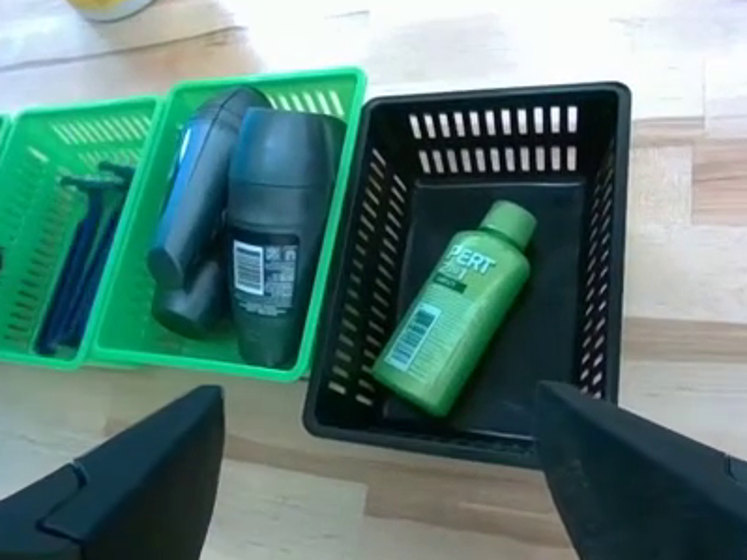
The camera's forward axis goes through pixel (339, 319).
<question>Provide the 3D position vector of the green bottle in the camera's frame, axes x right, y down, z forward, in cm.</question>
<answer>4.6, 0.8, 25.7</answer>
